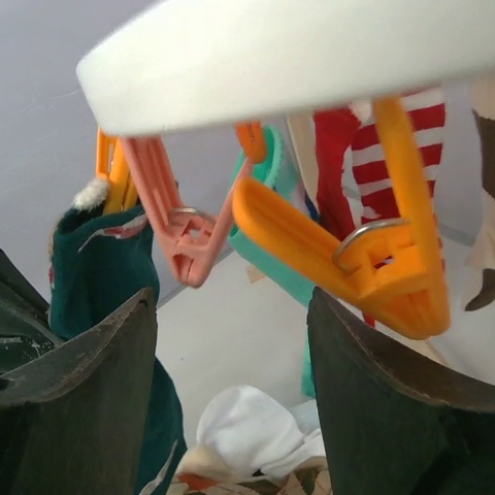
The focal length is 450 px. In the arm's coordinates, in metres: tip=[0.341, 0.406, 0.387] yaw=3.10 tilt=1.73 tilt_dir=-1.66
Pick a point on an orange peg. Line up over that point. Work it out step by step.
Orange peg: pixel (374, 259)
Spot straight below the gripper: below the picture
Error right in the picture ~ 0.044 m
Error up in the picture ~ -0.023 m, ignoring height (the point only appears above the landing spot because of the viewpoint)
Picture right, in the arm's axes = (cos(yaw), sin(yaw)) = (cos(3.10), sin(3.10)) = (-0.999, 0.042)
Picture up, in the arm's axes = (-sin(yaw), cos(yaw)) = (-0.042, -0.999)
Move = error right * picture right + error up * picture up = 0.044 * (-0.999, 0.042) + (-0.023) * (-0.042, -0.999) = (-0.043, 0.025) m
New position = tip + move = (0.341, 0.406) + (-0.043, 0.025) = (0.298, 0.431) m
Distance to move = sqrt((-0.043)**2 + 0.025**2) = 0.050 m
Lined up to begin with (within 0.02 m)? 0.050 >= 0.02, so no
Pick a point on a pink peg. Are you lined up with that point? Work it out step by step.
Pink peg: pixel (173, 221)
Spot straight below the gripper: below the picture
Error right in the picture ~ -0.012 m
Error up in the picture ~ 0.013 m
Picture right, in the arm's axes = (cos(yaw), sin(yaw)) = (cos(3.10), sin(3.10)) = (-0.999, 0.042)
Picture up, in the arm's axes = (-sin(yaw), cos(yaw)) = (-0.042, -0.999)
Move = error right * picture right + error up * picture up = -0.012 * (-0.999, 0.042) + 0.013 * (-0.042, -0.999) = (0.011, -0.013) m
New position = tip + move = (0.341, 0.406) + (0.011, -0.013) = (0.352, 0.393) m
Distance to move = sqrt(0.011**2 + (-0.013)**2) = 0.017 m
Lined up (within 0.02 m)? 0.017 < 0.02, so yes
